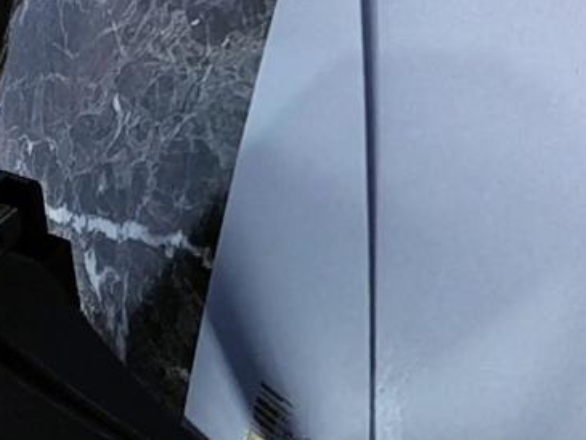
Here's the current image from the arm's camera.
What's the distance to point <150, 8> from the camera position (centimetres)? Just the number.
16.0
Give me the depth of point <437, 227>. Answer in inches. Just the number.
3.4
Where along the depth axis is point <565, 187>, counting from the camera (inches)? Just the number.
2.8
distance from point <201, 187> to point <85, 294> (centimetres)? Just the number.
7.7
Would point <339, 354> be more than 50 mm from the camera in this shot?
Yes
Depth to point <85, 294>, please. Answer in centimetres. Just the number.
18.1
